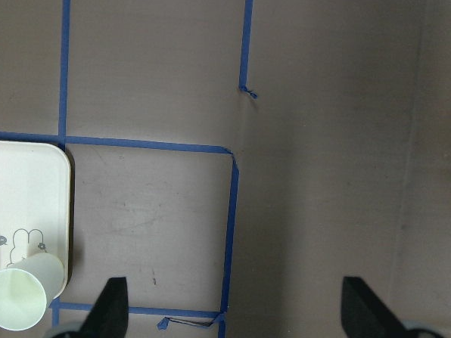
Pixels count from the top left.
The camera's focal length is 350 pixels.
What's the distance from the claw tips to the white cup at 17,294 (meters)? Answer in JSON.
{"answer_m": 0.418}
